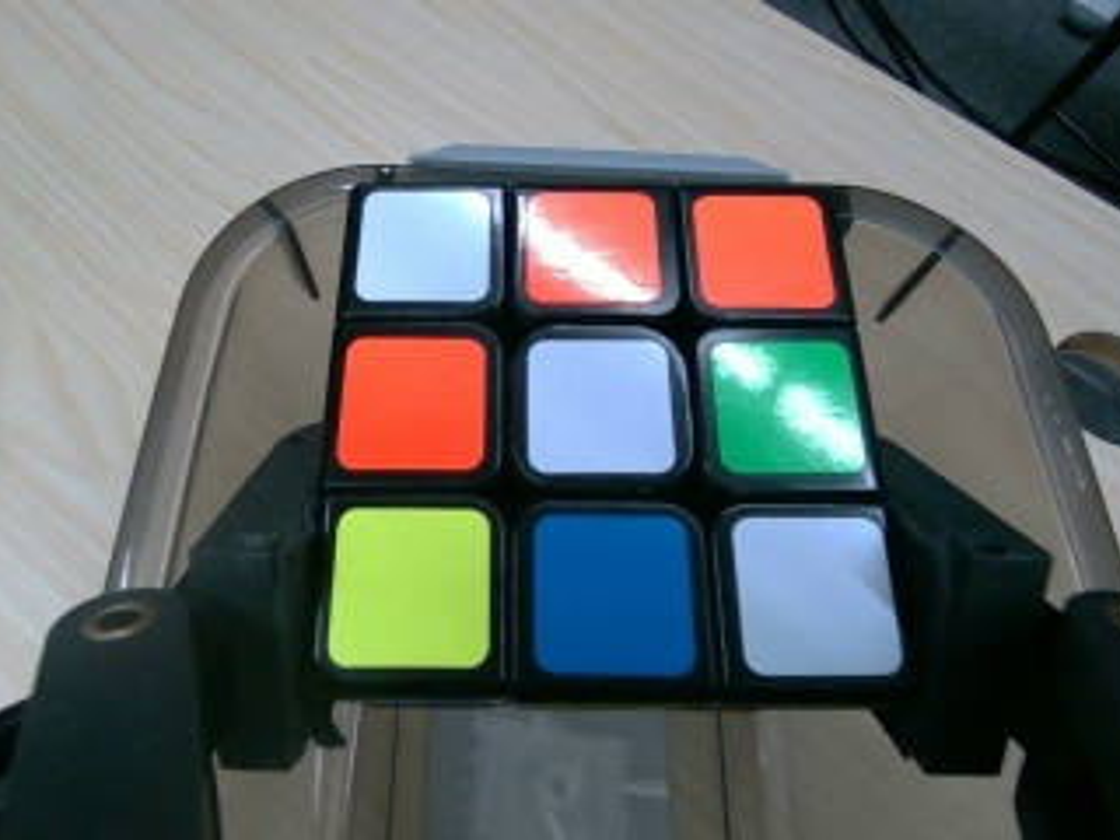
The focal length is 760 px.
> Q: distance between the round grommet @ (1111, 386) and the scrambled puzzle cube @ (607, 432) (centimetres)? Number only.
32.7
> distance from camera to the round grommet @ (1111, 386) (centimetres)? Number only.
30.7
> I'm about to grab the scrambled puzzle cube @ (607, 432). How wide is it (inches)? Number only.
2.3
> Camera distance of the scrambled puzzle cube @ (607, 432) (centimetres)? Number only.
8.0
